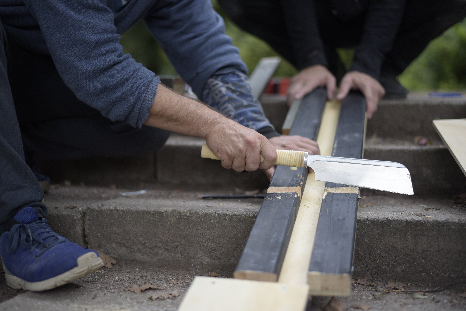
> For the saw handle near (281, 157), is its width over 7 centimetres? (Y/N)
N
> How wide must the gripper open to fit around the japanese pull saw near (344, 170)? Spell it out.
four centimetres
> Guess the length of the saw handle near (281, 157). Spell it out.
nineteen centimetres
> From where this photo was taken, how far away is the sweater sleeve cuff near (143, 104)? Spell it out.
ninety-three centimetres
> Range to the saw handle near (281, 157)? Spell it out.
ninety-six centimetres
